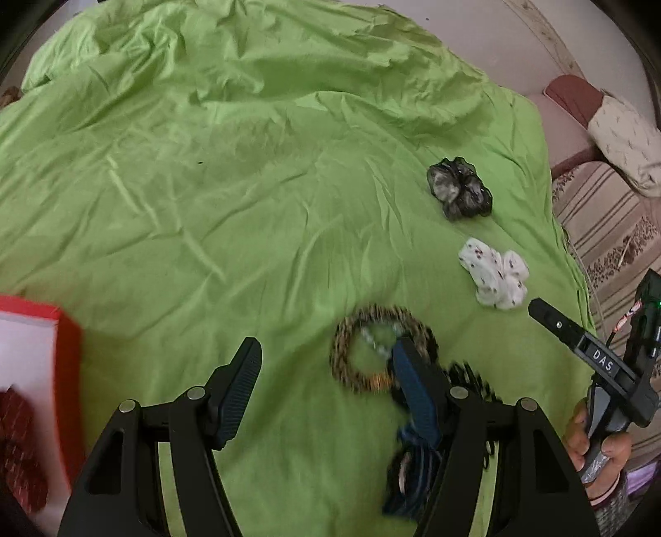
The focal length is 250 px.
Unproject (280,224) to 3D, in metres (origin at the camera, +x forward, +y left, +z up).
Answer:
(0.178, 0.034, 0.037)

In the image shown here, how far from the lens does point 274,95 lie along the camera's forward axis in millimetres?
250

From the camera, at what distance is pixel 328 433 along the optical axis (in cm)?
12.0

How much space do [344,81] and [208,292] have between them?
0.29m

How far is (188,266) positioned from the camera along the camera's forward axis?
0.456 feet

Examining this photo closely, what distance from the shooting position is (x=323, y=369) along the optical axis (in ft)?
0.46

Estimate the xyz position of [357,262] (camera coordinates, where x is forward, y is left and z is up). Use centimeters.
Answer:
(18.7, -2.1, 1.0)

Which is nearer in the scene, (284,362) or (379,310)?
(284,362)

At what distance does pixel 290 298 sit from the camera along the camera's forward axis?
0.15 metres

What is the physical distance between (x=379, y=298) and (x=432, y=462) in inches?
4.73

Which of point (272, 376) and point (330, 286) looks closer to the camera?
point (272, 376)

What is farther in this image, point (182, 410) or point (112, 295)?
point (112, 295)

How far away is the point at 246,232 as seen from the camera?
16.5cm

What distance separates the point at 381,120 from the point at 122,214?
1.002 feet

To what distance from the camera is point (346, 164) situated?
247 millimetres

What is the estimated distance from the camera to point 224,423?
0.06m

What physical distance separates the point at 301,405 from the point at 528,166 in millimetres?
492
